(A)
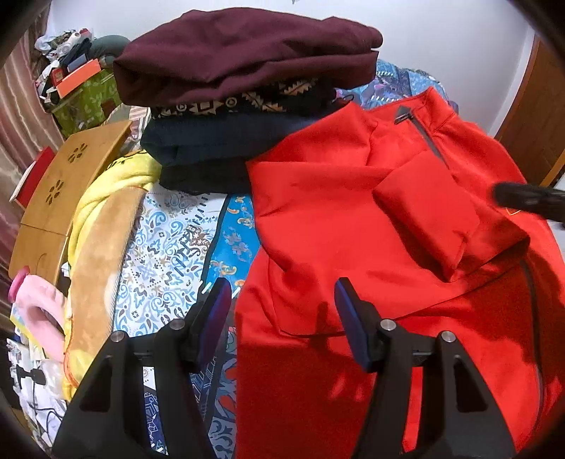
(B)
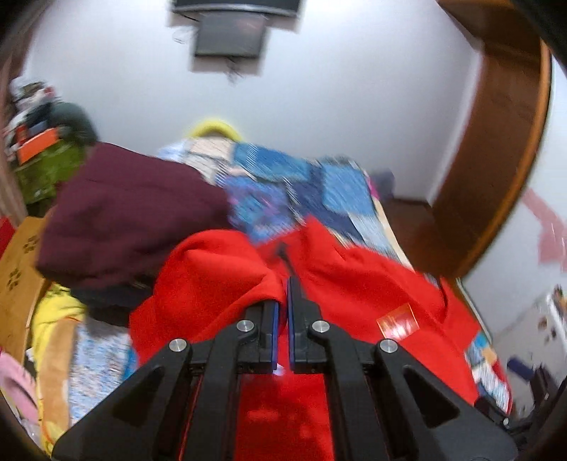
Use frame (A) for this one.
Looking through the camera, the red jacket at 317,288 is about 16.8 centimetres away.
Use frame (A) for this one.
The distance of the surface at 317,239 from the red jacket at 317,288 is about 5.0 centimetres.
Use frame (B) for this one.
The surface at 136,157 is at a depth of 29.4 centimetres.
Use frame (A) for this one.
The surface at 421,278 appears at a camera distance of 14.8 centimetres.
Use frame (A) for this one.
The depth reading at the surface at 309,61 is 14.9 centimetres.
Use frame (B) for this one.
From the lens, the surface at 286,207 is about 48.4 centimetres away.
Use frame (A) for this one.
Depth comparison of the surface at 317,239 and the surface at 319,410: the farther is the surface at 317,239.
